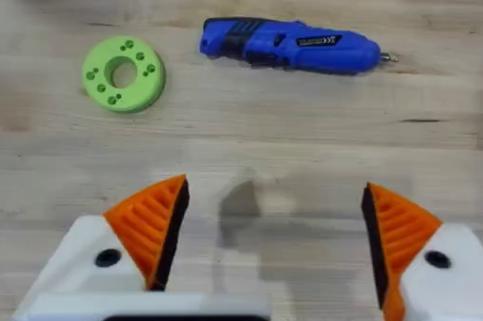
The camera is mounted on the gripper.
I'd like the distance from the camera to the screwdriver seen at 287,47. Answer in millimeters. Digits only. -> 384
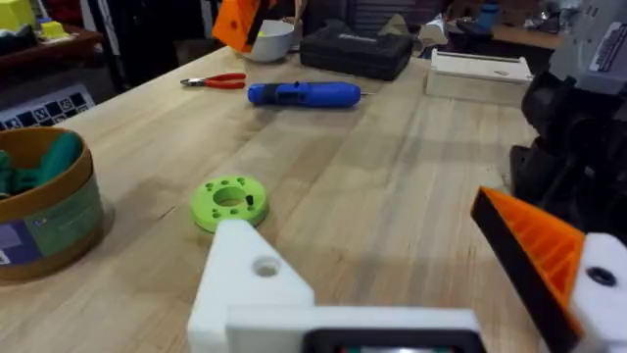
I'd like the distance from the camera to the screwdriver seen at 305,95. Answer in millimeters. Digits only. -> 641
